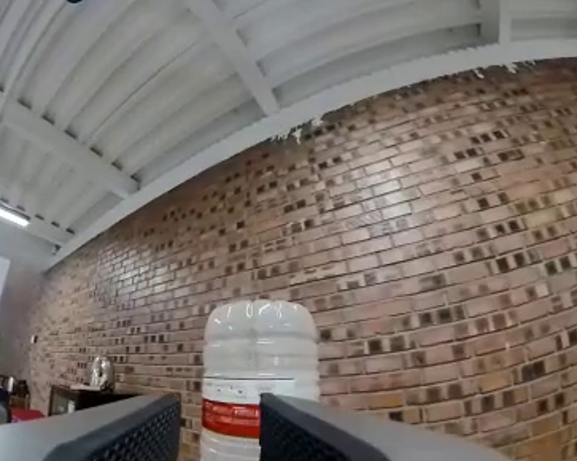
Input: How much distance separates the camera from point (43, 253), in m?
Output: 2.18
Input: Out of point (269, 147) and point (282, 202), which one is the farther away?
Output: point (269, 147)
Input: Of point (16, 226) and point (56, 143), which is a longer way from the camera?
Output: point (16, 226)
